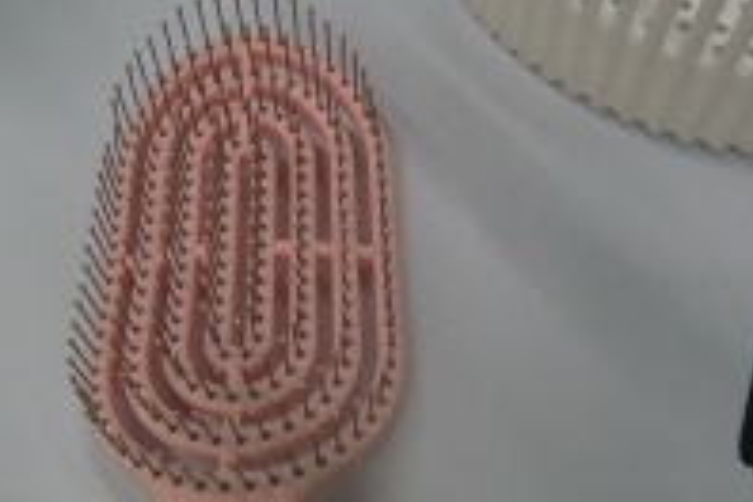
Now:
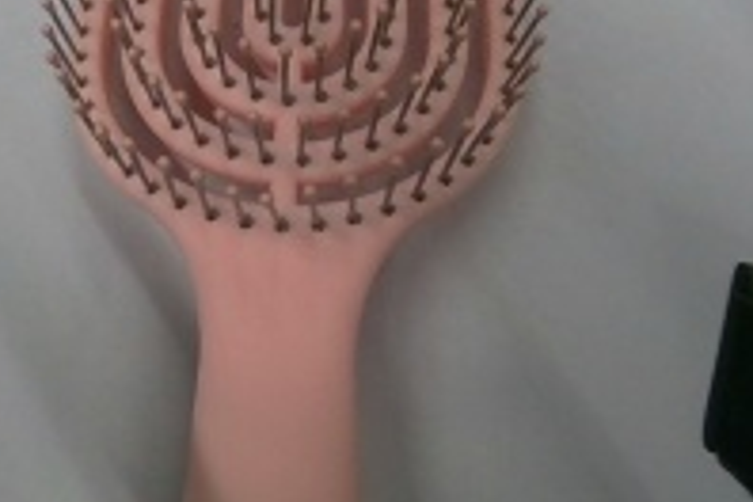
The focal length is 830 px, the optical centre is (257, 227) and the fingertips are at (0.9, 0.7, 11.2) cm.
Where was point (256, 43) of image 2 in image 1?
[212, 360]
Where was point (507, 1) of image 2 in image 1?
[389, 317]
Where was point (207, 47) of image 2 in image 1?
[179, 365]
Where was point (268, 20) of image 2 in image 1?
[220, 343]
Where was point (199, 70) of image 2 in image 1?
[175, 381]
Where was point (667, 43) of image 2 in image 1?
[511, 347]
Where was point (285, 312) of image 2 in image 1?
out of view
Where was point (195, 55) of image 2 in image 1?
[172, 372]
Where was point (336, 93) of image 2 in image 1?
[265, 391]
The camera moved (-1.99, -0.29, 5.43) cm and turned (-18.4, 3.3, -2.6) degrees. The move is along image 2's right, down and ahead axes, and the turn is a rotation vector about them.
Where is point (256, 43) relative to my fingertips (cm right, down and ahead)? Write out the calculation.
Same point in image 1: (212, 360)
Lens distortion: small
Corrected for the turn = (212, 360) rotated by (18.4, -3.3, 2.6) degrees = (163, 88)
Shift in x = 163 - 256 = -93 px
Pixels from centre = 163 - 257 = -94 px
Depth = (focal length × move right - pixels from centre × move ahead) / shift = (830 × (-1.99) - (-94) × 5.43) / (-93) = (-1651.7 - (-510.42)) / (-93) = -1141.28 / (-93) = 12.3 cm
Right of the camera = (x - centre x) × depth / focal length = (256 - 257) × 12.3 / 830 = 0.0 cm
Down from the camera = (y - centre y) × depth / focal length = (43 - 227) × 12.3 / 830 = -2.7 cm
Offset = (right, down, depth) - fingertips = (0.0, -2.7, 12.3) - (0.9, 0.7, 11.2) = (-0.9, -3.4, 1.1) cm
Would the fingertips close on that exact spot? no
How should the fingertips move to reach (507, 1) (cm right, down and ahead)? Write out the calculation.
Same point in image 1: (389, 317)
Lens distortion: small
Corrected for the turn = (389, 317) rotated by (18.4, -3.3, 2.6) degrees = (344, 53)
Shift in x = 344 - 507 = -163 px
Pixels from centre = 344 - 257 = 87 px
Depth = (focal length × move right - pixels from centre × move ahead) / shift = (830 × (-1.99) - 87 × 5.43) / (-163) = (-1651.7 - 472.41) / (-163) = -2124.11 / (-163) = 13.0 cm
Right of the camera = (x - centre x) × depth / focal length = (507 - 257) × 13.0 / 830 = 3.9 cm
Down from the camera = (y - centre y) × depth / focal length = (1 - 227) × 13.0 / 830 = -3.5 cm
Offset = (right, down, depth) - fingertips = (3.9, -3.5, 13.0) - (0.9, 0.7, 11.2) = (3.0, -4.2, 1.8) cm
Would the fingertips close on that exact spot? no
